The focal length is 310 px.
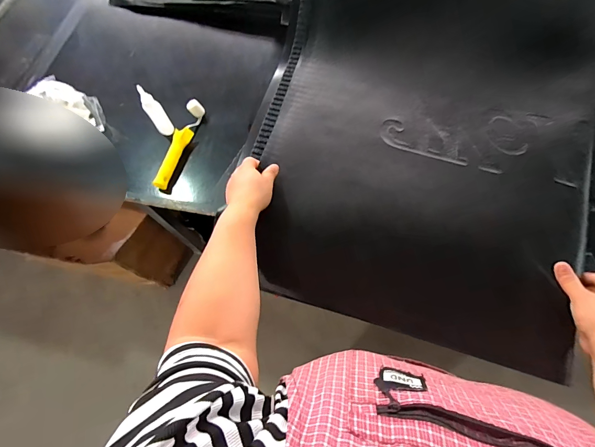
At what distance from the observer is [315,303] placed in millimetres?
556

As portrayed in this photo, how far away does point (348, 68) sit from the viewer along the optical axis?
2.174 feet

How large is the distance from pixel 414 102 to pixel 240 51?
0.430 metres

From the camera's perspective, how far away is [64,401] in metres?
1.316

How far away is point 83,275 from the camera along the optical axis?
1.412 m

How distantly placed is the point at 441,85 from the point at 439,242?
32.6cm

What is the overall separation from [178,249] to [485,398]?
3.917ft

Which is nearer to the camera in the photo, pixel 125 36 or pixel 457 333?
pixel 457 333

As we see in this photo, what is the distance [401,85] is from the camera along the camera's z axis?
63.5 centimetres

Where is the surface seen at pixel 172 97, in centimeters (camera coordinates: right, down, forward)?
(-28.5, -28.6, 68.7)

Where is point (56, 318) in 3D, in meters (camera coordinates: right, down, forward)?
(-1.079, 0.423, 1.354)

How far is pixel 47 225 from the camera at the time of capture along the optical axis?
131.6 centimetres

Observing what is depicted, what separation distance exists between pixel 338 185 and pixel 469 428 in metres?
0.419

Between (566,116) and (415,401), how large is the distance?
64.4 cm

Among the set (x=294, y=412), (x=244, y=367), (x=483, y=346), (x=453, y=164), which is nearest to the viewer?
(x=294, y=412)

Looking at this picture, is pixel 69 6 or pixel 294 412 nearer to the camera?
pixel 294 412

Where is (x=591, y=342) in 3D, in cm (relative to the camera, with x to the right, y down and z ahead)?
(39.4, 16.0, 42.4)

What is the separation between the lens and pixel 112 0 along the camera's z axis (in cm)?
81.6

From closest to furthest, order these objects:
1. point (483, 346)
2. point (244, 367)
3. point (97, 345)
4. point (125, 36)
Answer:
point (244, 367)
point (483, 346)
point (125, 36)
point (97, 345)

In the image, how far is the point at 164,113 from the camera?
2.020 feet

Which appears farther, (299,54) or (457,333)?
(299,54)

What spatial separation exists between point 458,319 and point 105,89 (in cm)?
84.9

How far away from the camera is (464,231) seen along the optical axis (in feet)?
1.770
